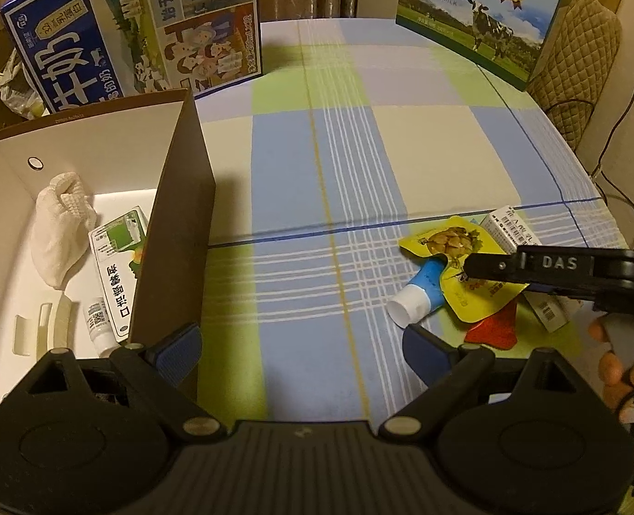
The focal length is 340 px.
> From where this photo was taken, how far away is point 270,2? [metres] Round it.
Somewhere near 1.19 m.
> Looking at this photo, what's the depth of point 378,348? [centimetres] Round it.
Approximately 26 cm.
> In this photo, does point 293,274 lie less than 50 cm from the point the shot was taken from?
Yes.
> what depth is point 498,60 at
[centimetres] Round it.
44 cm.
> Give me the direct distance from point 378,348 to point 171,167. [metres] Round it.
Approximately 0.20 m.
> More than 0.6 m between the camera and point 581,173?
No.
